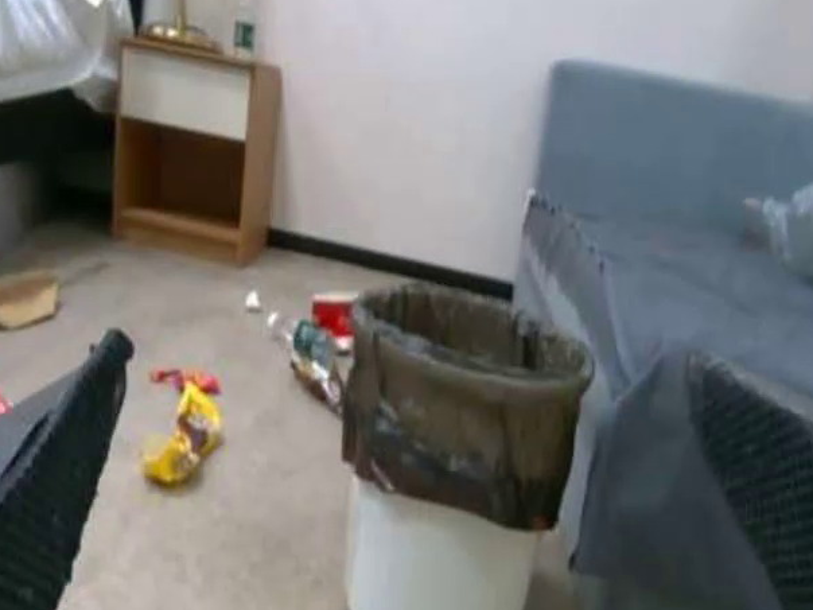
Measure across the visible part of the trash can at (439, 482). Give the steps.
Physical size ≈ 20.7 cm
Edge pixels: (345, 459), (557, 511)
Apparent size = √((557 - 345)² + (511 - 459)²) = 218 px
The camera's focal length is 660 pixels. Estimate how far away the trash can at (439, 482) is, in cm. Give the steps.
Depth = focal length × physical size / apparent size = 660 × 20.7 / 218 = 62.7 cm
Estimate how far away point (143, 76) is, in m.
1.729
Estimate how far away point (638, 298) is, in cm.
77.6
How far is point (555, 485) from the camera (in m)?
0.620
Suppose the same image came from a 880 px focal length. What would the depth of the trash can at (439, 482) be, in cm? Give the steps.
Depth = focal length × physical size / apparent size = 880 × 20.7 / 218 = 83.6 cm
